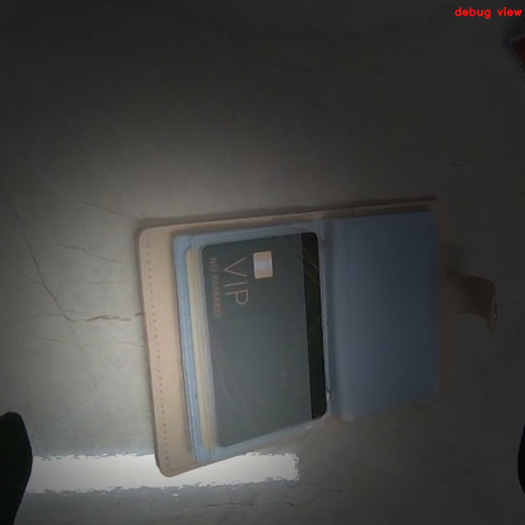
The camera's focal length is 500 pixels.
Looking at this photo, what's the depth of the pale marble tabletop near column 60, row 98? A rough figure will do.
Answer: Its depth is about 0.18 m.
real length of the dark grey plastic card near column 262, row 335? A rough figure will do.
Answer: That's around 0.09 m.
